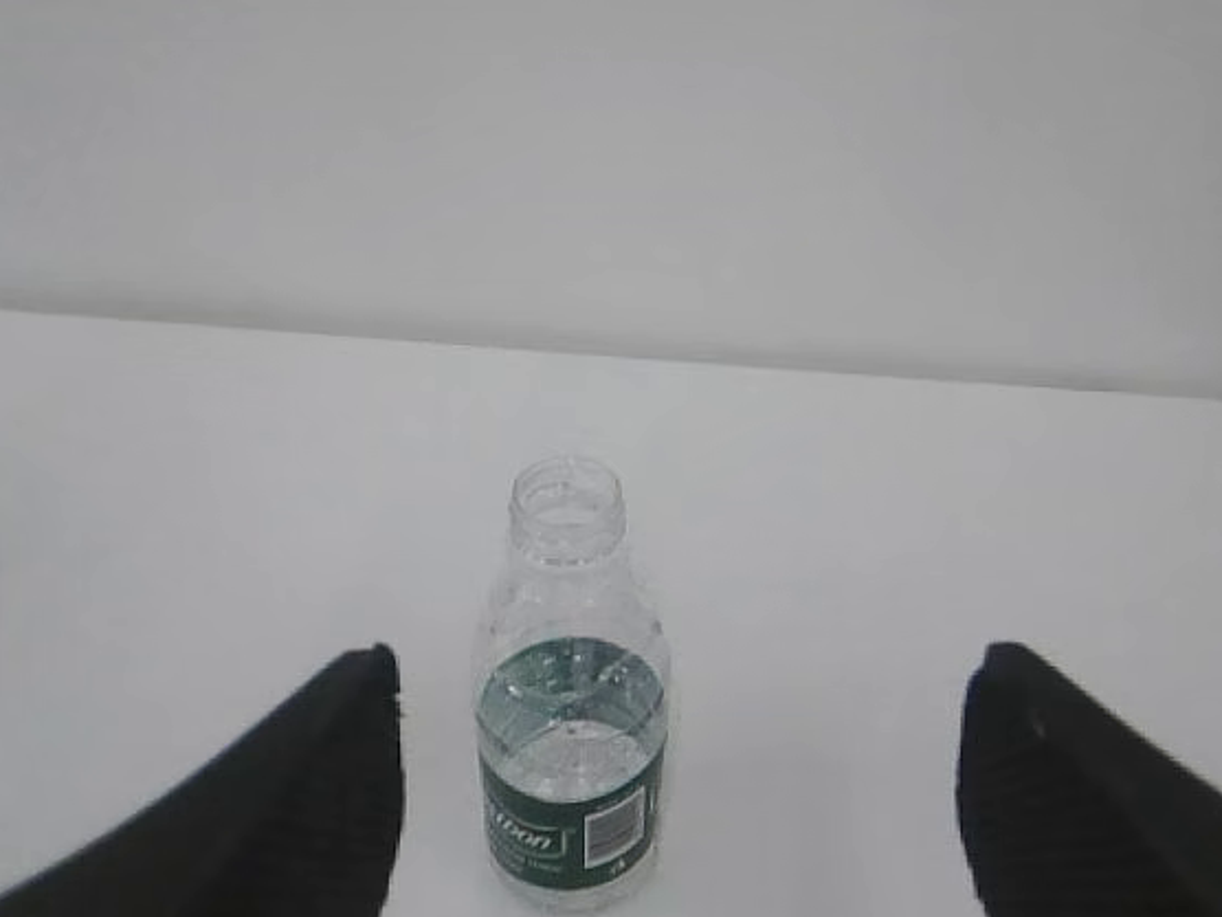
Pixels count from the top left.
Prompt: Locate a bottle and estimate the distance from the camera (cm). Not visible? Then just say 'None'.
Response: (572, 715), 29.9 cm

